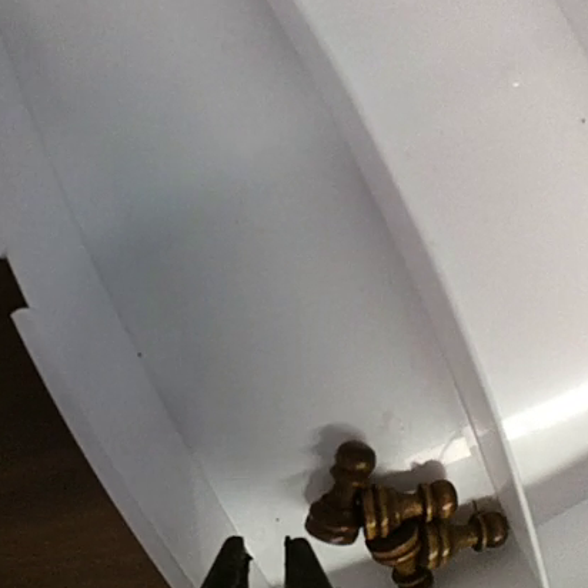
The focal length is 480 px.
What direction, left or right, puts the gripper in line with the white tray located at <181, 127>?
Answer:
It's left for the white tray located at <181, 127>.
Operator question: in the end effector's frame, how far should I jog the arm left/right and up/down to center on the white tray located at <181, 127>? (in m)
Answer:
Aligning the claw with the white tray located at <181, 127> in the gripper frame takes 0.02 m to the left and 0.08 m up.
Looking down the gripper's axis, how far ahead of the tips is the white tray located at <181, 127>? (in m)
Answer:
The white tray located at <181, 127> is 0.07 m ahead.
